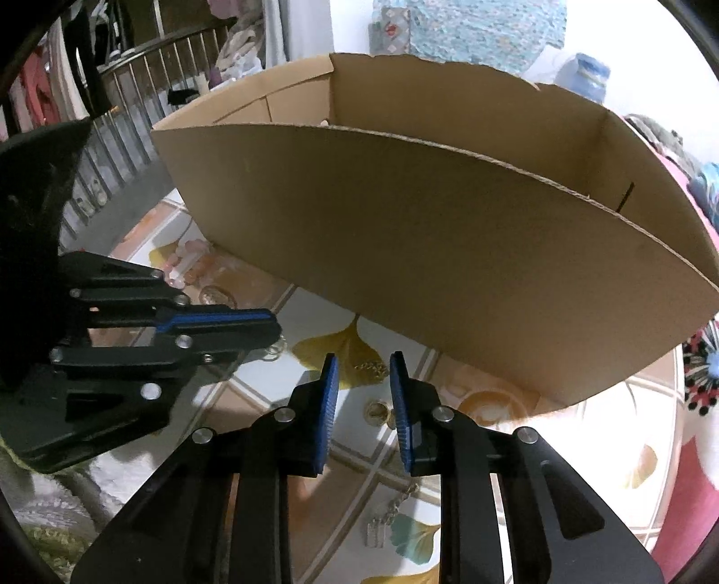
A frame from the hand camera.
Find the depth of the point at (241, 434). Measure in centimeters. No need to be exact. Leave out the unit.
7
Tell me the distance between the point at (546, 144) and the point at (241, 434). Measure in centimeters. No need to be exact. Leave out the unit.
30
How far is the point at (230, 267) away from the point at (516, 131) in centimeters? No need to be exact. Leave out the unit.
28
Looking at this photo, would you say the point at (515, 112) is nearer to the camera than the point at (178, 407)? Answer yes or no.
No.
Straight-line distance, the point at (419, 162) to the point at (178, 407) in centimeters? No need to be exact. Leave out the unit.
18
